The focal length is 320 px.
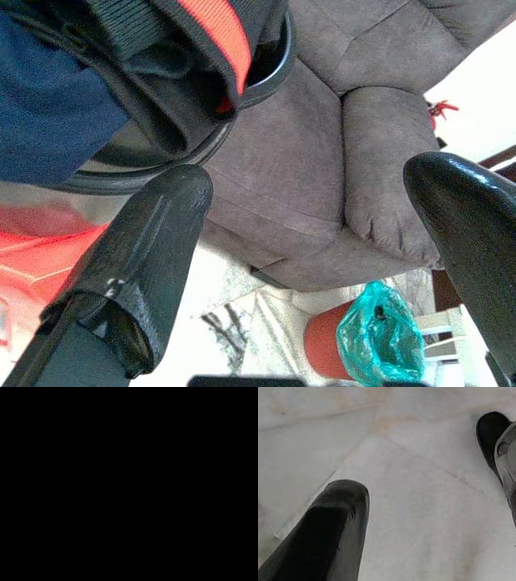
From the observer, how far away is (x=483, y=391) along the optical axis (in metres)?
0.58

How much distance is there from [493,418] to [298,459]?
399 millimetres

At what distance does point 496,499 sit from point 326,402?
1.271 feet

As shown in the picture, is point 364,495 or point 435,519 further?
point 435,519

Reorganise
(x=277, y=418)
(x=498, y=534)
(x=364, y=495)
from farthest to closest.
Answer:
1. (x=277, y=418)
2. (x=498, y=534)
3. (x=364, y=495)

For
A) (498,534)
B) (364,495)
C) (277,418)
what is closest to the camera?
(364,495)

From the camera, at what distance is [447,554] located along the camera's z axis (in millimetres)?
639

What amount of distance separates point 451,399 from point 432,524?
0.813 ft

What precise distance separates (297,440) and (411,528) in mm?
295

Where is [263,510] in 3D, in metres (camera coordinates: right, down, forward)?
(-0.265, 0.058, 0.724)

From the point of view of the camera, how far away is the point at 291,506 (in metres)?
0.70

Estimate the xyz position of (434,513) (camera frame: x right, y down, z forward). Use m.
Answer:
(0.096, 0.059, 0.633)

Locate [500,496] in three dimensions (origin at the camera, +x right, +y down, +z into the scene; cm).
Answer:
(22.0, 2.4, 59.6)

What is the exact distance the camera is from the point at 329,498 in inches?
3.31

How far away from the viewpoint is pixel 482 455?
1.953 feet

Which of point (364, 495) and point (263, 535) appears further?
point (263, 535)

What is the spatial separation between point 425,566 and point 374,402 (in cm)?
34.6

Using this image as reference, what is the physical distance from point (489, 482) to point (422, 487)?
130 millimetres

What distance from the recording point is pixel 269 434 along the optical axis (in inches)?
27.12

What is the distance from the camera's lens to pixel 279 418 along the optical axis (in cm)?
67.7

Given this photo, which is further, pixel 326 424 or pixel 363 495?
pixel 326 424

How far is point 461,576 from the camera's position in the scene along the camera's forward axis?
0.64 meters

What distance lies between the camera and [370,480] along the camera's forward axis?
2.149ft
